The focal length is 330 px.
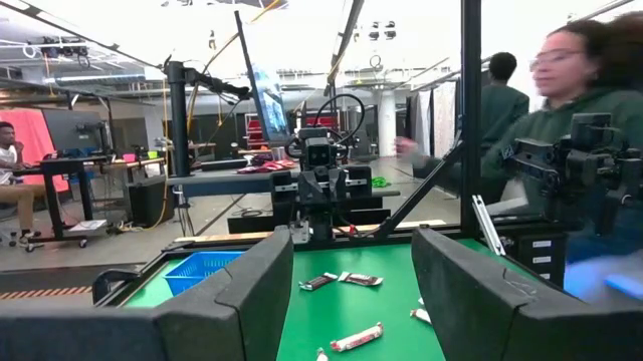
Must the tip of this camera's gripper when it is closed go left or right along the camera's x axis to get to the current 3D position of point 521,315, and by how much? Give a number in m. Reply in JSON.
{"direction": "right", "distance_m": 0.024}

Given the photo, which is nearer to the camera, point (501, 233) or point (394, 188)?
point (501, 233)

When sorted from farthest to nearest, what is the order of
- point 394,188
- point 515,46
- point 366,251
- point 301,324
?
point 515,46
point 394,188
point 366,251
point 301,324

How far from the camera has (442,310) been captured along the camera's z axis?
0.085 meters

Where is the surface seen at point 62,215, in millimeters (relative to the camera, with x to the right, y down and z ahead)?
(-3218, 383, 3962)

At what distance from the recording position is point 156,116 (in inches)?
202.39

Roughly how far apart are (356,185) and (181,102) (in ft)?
2.493

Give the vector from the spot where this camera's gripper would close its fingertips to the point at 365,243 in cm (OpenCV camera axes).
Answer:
(8.5, 11.9, 65.1)

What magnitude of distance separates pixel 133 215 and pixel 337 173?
441.0 centimetres

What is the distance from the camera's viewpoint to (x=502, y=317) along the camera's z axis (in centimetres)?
6.1

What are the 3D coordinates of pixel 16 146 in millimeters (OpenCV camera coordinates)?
(-3233, -391, 3387)

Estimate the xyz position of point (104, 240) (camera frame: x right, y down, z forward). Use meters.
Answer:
(-2.578, 0.661, 3.792)

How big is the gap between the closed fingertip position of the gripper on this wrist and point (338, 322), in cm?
39.2

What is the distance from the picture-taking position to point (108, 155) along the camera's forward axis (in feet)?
13.020

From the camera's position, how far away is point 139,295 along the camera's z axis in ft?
1.872

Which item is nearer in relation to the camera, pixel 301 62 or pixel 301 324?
pixel 301 324

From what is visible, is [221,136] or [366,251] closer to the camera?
[366,251]

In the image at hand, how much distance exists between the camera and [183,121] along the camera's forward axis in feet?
3.602

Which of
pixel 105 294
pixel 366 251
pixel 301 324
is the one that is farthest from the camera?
pixel 366 251

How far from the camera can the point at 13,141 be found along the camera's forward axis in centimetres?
336.9

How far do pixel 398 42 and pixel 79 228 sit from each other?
184.12 inches

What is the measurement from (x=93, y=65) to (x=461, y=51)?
5.722 metres

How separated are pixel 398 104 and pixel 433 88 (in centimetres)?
54.3

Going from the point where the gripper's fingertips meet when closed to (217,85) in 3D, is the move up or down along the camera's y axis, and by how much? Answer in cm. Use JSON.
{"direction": "up", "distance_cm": 39.5}

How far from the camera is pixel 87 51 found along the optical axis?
15.317 ft

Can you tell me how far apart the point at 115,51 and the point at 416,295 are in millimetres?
5297

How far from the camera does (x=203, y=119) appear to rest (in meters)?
4.888
